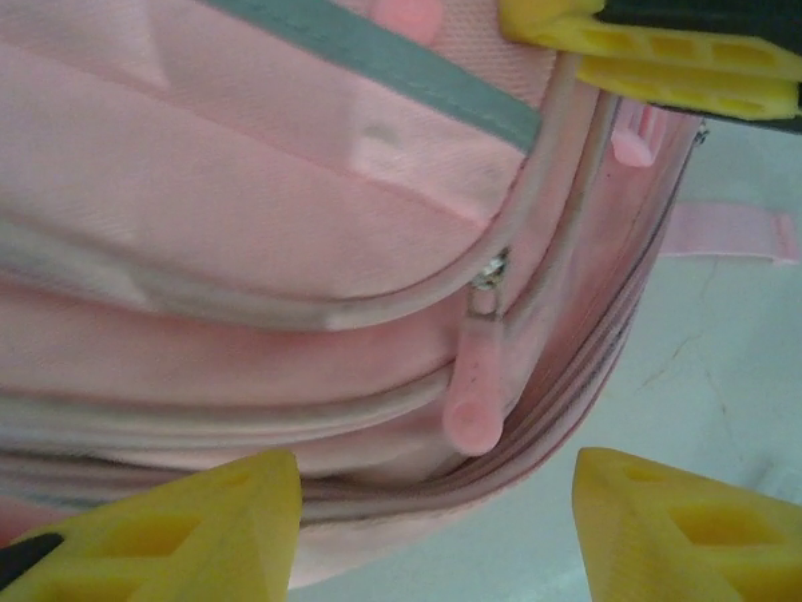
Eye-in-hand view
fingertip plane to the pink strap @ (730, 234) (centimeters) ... 17.0
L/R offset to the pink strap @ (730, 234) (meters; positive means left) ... -0.144
